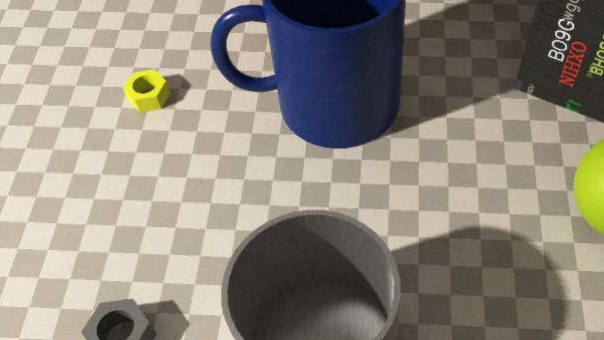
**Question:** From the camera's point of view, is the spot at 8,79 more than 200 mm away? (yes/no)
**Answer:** yes

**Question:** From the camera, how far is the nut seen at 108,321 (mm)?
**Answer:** roughly 400 mm

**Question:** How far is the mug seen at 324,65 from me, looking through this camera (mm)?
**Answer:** roughly 402 mm

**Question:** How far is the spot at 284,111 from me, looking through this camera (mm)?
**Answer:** roughly 471 mm

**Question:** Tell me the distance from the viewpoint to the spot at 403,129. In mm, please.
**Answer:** roughly 473 mm

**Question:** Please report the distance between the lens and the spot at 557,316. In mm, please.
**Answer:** roughly 387 mm

